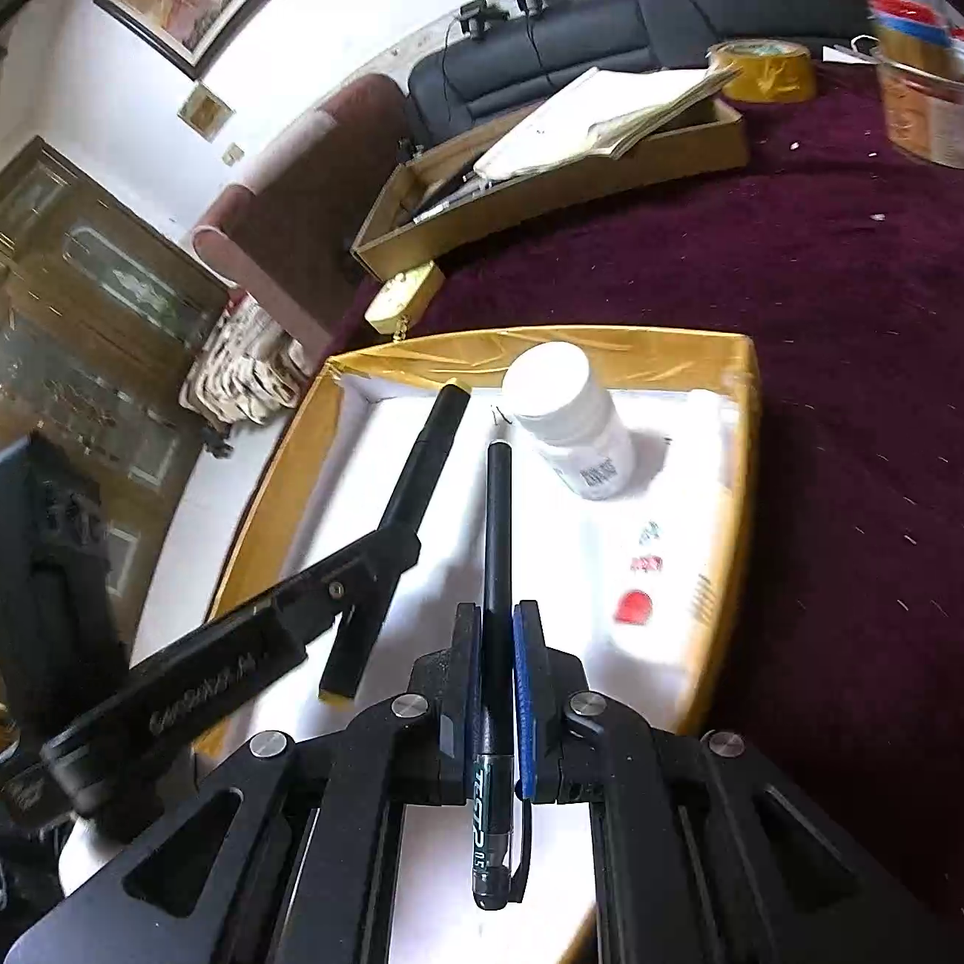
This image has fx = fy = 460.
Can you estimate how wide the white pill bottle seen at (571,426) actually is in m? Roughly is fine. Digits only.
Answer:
0.03
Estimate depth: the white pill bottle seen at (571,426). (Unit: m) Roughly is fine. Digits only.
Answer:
0.14
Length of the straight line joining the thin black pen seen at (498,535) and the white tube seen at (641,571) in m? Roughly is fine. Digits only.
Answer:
0.05
